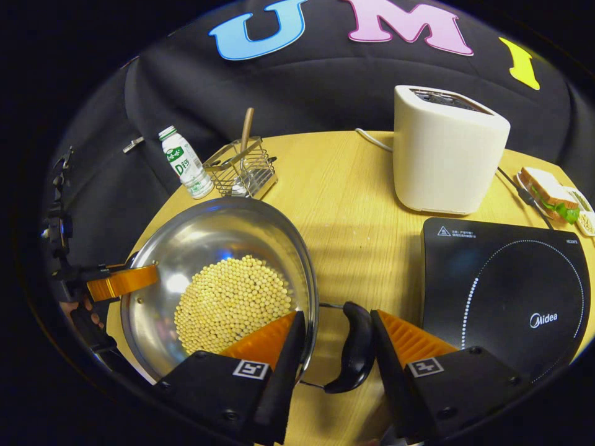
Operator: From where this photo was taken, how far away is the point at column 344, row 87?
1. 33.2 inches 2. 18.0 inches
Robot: 2
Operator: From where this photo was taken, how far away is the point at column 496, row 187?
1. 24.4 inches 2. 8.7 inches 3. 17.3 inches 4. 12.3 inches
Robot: 2
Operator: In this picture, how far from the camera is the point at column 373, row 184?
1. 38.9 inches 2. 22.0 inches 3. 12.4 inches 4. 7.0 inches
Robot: 3
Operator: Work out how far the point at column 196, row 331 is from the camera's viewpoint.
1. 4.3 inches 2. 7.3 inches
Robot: 2
